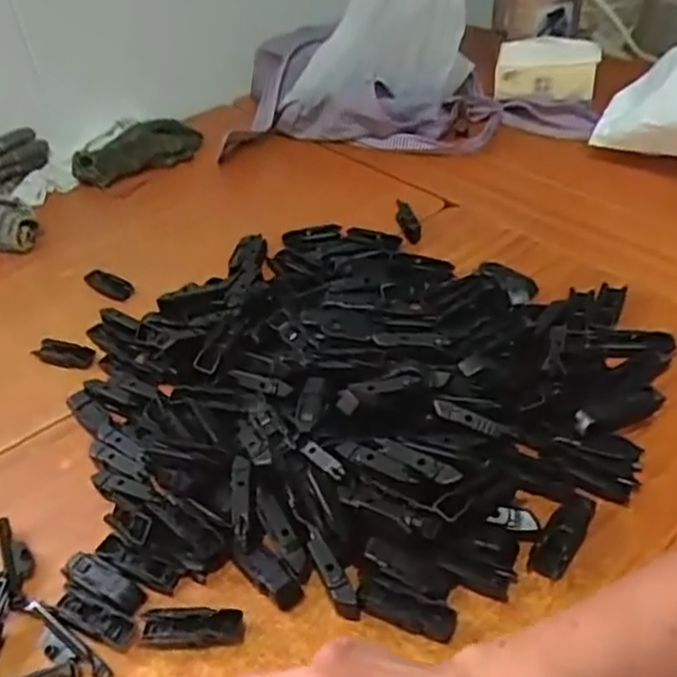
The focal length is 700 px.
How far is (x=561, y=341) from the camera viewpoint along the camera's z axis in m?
0.57

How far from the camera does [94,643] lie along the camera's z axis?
0.44 m

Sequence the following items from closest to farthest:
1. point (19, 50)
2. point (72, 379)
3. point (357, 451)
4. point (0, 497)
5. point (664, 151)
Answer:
1. point (357, 451)
2. point (0, 497)
3. point (72, 379)
4. point (664, 151)
5. point (19, 50)

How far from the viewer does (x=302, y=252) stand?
75.0 centimetres

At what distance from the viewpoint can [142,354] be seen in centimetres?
64.0

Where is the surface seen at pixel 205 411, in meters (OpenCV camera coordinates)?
(-0.107, 0.059, 0.556)

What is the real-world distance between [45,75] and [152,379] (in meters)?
0.57

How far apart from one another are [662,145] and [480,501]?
0.55m

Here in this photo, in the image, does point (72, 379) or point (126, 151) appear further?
point (126, 151)

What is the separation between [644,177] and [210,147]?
23.03 inches

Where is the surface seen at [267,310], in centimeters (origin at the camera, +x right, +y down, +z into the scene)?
(-6.5, -2.5, 64.1)

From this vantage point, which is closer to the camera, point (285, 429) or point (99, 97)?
point (285, 429)

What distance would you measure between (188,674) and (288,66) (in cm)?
86.5

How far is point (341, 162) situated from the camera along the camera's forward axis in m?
0.94

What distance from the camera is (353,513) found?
462 mm

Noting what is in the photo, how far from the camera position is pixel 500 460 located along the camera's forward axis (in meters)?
0.50

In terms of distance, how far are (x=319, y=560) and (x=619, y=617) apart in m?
0.19

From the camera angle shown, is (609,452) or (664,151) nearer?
(609,452)

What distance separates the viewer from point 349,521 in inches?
18.14

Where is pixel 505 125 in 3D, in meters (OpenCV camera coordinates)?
(0.224, -0.285, 0.948)

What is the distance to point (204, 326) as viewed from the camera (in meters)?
0.61

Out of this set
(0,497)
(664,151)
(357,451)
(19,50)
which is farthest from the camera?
(19,50)

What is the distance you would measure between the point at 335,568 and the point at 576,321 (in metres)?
0.32
